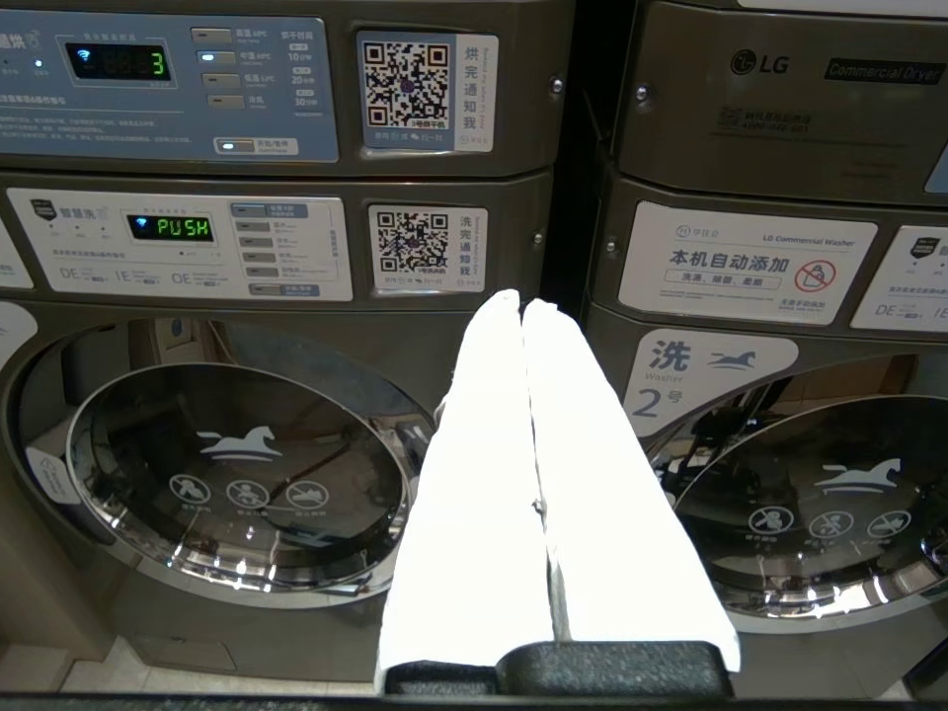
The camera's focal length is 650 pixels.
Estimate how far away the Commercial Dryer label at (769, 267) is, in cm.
55.6
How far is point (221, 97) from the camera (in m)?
0.477
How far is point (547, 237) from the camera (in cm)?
63.7
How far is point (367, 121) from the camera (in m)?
0.492
